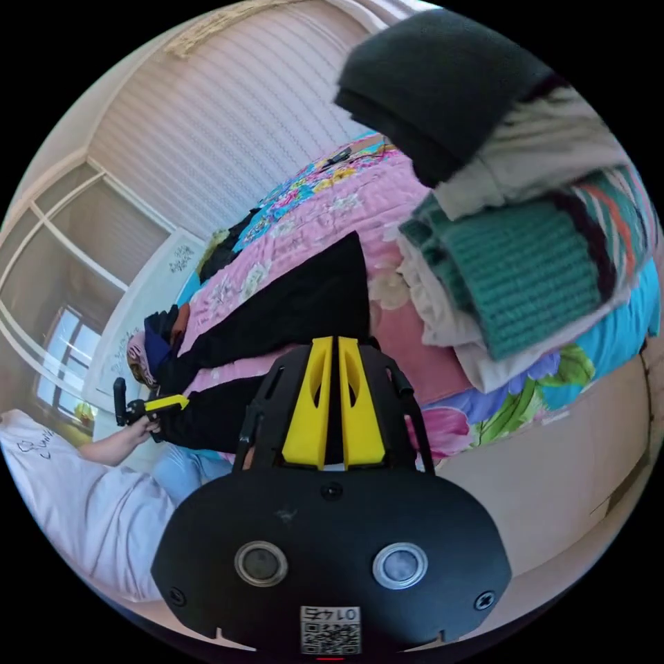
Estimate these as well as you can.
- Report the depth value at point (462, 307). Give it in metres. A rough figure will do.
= 0.12
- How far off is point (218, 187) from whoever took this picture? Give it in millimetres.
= 1228
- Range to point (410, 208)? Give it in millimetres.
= 312
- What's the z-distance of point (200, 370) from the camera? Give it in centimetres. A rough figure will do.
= 48
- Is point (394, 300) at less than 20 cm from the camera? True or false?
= False.
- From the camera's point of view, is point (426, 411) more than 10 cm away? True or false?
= True.
